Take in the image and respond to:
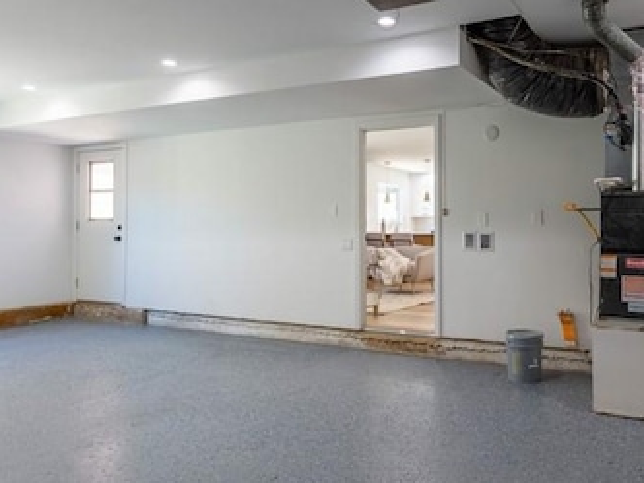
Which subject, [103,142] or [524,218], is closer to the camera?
[524,218]

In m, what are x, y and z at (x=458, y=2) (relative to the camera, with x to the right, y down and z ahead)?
(0.83, -1.43, 3.06)

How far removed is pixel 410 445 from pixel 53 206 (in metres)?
6.20

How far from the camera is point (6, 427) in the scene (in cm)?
347

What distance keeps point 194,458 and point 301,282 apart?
287 cm

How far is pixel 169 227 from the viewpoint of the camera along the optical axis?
21.7 feet

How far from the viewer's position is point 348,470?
2553mm

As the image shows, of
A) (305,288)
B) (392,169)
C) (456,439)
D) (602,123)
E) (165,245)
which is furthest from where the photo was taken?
(392,169)

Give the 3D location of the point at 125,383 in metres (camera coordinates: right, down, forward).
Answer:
(-1.39, 1.03, 4.30)

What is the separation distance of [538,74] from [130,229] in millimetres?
5191

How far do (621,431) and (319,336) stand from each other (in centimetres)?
313

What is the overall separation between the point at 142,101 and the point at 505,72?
323 cm

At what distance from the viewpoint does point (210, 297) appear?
6.30 metres

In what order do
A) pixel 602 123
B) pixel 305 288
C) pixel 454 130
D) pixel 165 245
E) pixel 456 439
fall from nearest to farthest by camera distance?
pixel 456 439 < pixel 602 123 < pixel 454 130 < pixel 305 288 < pixel 165 245

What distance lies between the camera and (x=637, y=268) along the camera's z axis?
9.78ft

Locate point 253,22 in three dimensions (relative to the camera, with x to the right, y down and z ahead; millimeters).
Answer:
(-418, -1427, 3556)

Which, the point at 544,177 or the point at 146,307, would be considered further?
the point at 146,307

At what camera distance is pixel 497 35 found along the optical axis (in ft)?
11.2

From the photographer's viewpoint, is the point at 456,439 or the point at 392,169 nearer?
the point at 456,439

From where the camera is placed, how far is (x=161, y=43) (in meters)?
4.07

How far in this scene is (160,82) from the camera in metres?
4.98

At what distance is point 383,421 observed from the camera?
10.3 feet

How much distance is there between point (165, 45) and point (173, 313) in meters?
3.41
